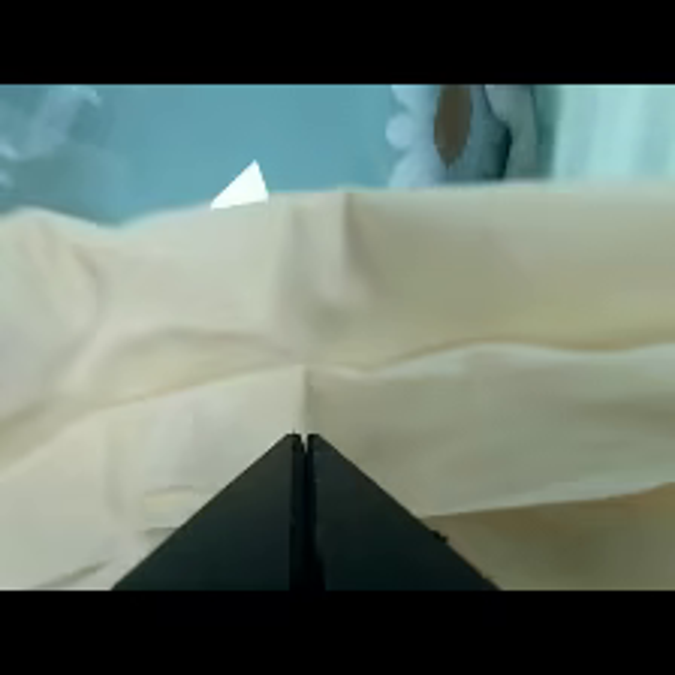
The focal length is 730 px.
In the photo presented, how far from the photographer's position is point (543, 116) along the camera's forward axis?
0.434 meters
